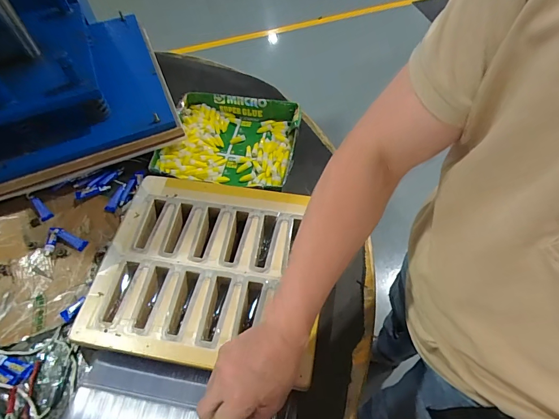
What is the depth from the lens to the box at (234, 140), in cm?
70.3
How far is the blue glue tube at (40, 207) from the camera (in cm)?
63.4
